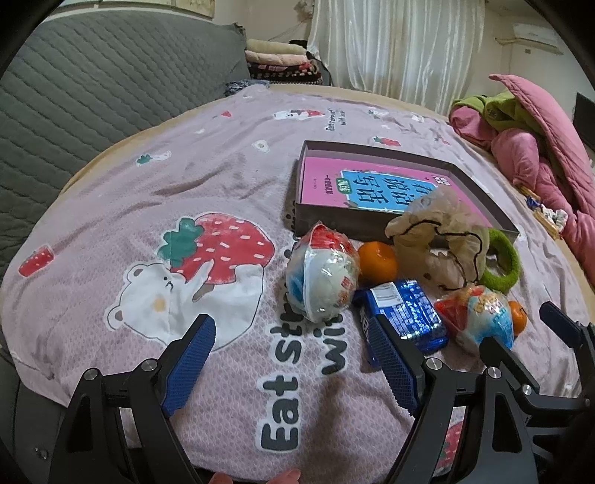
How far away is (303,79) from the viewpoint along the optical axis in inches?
59.24

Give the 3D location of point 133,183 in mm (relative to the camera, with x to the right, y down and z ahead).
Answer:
(-255, -114, 288)

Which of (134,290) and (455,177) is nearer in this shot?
(134,290)

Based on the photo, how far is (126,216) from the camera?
0.222m

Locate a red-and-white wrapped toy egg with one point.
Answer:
(322, 277)

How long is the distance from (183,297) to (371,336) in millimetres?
145

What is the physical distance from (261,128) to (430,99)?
2.898m

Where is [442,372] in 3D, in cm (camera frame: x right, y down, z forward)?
(5.4, 4.3, 6.3)

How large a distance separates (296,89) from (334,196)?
1.264 metres

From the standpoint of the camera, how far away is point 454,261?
17.2 cm

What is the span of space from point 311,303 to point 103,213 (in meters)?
0.284

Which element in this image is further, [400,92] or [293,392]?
[400,92]

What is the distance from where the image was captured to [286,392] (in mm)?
126

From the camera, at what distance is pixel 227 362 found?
0.136 m

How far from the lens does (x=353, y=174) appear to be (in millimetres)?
332

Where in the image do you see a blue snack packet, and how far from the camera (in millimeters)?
(405, 318), 141 millimeters

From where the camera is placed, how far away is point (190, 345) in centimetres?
8.4

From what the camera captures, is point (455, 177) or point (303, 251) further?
point (455, 177)

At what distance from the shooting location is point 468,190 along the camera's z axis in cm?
31.0
